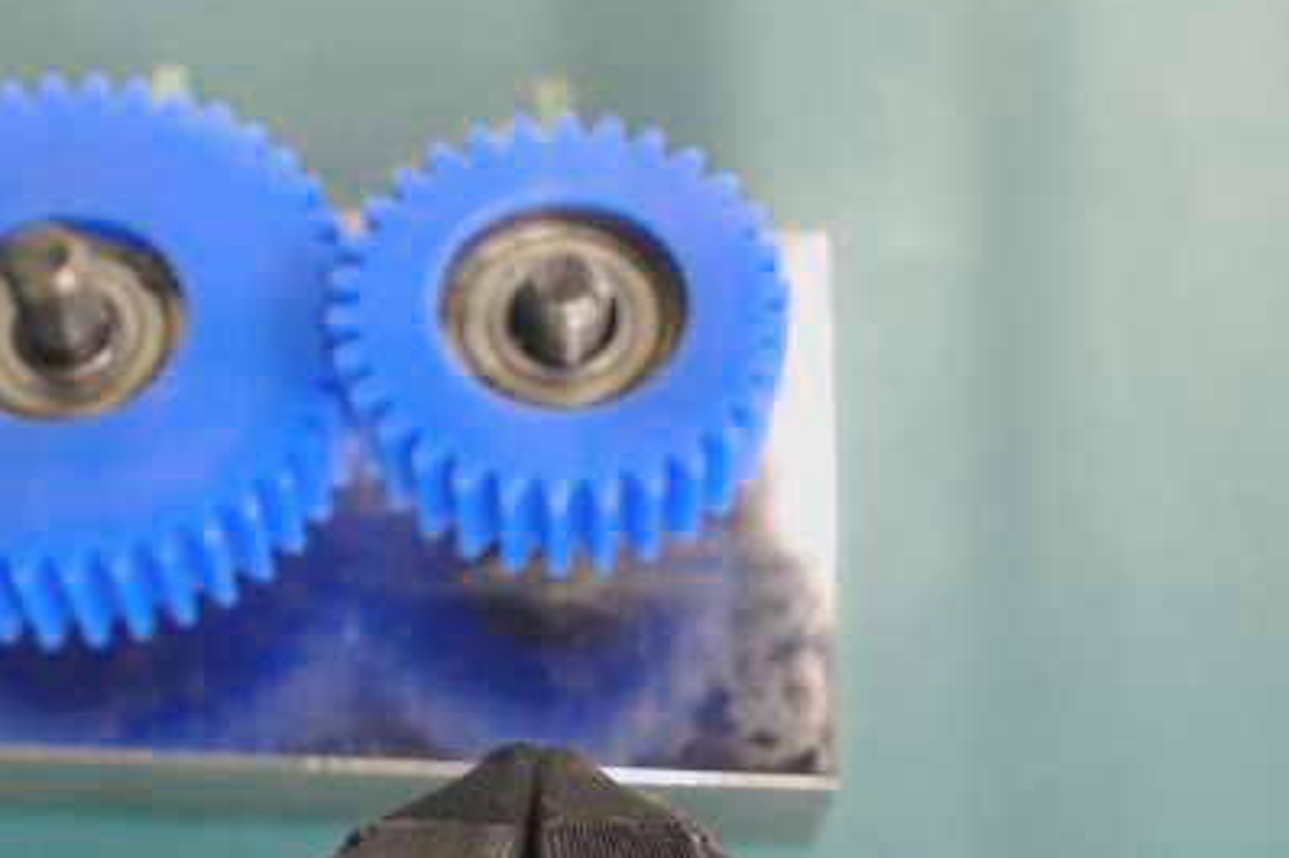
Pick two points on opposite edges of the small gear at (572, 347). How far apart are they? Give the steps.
True size ≈ 6.0 cm
Edges: (330, 329), (782, 364)
Size in the image = √((782 − 330)² + (364 − 329)²) = 453 px
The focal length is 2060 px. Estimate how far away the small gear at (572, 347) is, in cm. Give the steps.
Depth = focal length × true size ÷ size in the image = 2060 × 6.0 ÷ 453 = 27.3 cm
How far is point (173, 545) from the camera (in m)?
0.265
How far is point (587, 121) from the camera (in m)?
0.371
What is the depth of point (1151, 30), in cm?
38.7
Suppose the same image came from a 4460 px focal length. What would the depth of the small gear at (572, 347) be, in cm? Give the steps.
Depth = focal length × true size ÷ size in the image = 4460 × 6.0 ÷ 453 = 59.1 cm
